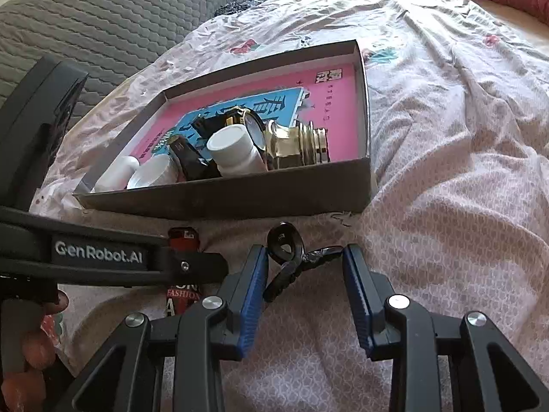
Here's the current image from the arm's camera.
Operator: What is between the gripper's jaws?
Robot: A small twisted black object
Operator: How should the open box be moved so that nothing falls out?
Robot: Keep it level and move it slowly, since it has no lid on and holds loose items.
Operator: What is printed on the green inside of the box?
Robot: The inside is pink, not green.
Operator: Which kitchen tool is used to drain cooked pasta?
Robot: A colander
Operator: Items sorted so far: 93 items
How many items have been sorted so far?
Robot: 93 items
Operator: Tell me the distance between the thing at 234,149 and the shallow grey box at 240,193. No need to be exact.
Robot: 3 cm
